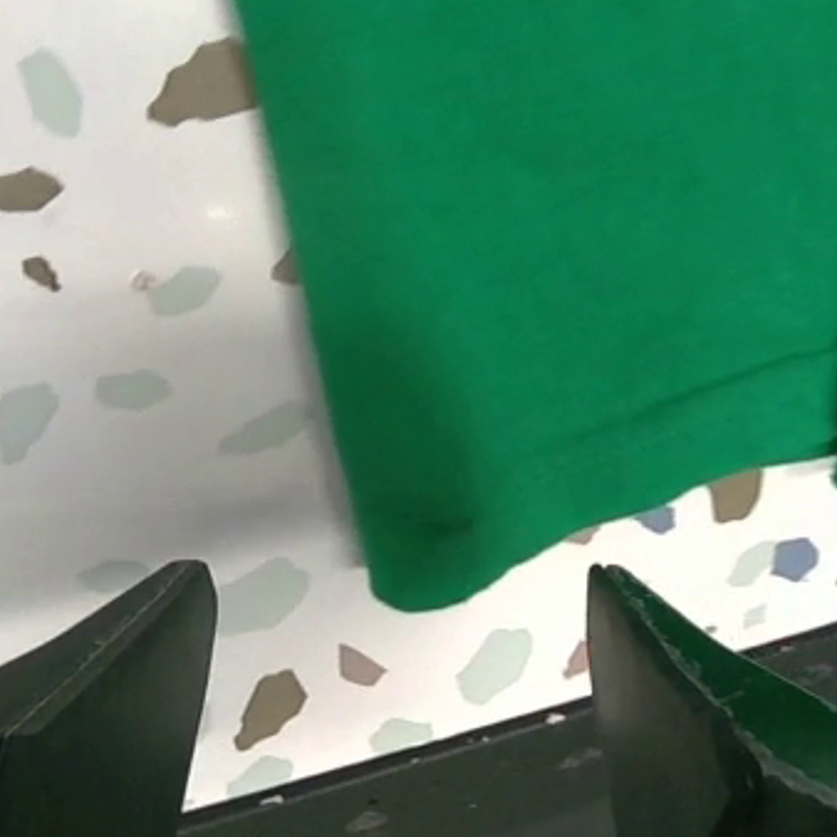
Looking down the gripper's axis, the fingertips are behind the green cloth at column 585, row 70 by 6.5cm.
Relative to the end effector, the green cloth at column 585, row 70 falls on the right.
